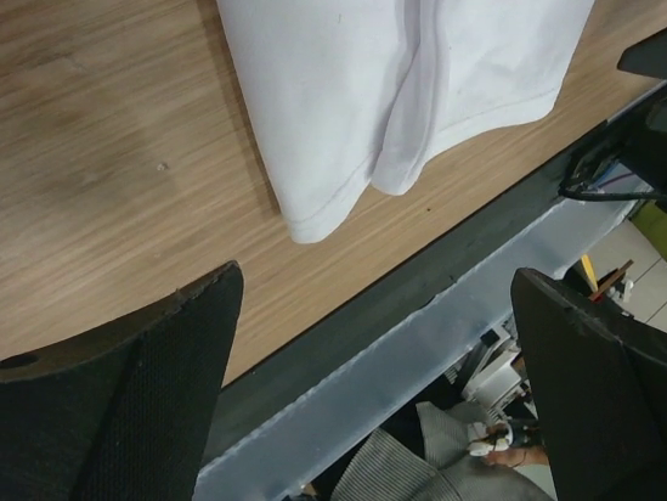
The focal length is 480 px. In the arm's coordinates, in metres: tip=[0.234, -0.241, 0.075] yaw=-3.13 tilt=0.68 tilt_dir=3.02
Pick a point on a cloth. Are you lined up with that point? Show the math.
Cloth: at (393, 39)
Spot straight below the gripper: (291, 172)
Offset right in the image ≈ 0.053 m
Offset up in the image ≈ 0.027 m
Image right, in the arm's axes = (cos(yaw), sin(yaw)) = (cos(-3.13), sin(-3.13)) = (-1.000, -0.012)
Image up, in the arm's axes = (-sin(yaw), cos(yaw)) = (0.012, -1.000)
Move = offset right * image right + offset up * image up = 0.053 * (-1.000, -0.012) + 0.027 * (0.012, -1.000) = (-0.053, -0.028) m
New position = tip + move = (0.234, -0.241) + (-0.053, -0.028) = (0.181, -0.269) m
Length of the move = sqrt((-0.053)^2 + (-0.028)^2) = 0.060 m
Lined up (within 0.02 m)? 0.060 >= 0.02, so no
